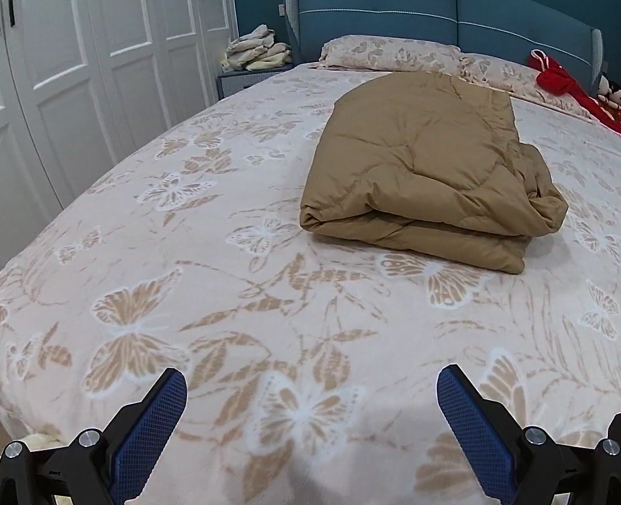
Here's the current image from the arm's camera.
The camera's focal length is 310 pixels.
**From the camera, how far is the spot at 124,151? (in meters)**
1.176 meters.

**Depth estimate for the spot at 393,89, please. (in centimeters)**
37.0 centimeters.

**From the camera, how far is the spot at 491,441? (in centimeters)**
6.2 centimeters.

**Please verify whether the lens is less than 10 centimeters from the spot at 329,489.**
No.

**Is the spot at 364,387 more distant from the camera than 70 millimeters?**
Yes.

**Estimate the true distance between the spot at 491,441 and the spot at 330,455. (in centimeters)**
11.9 centimeters.

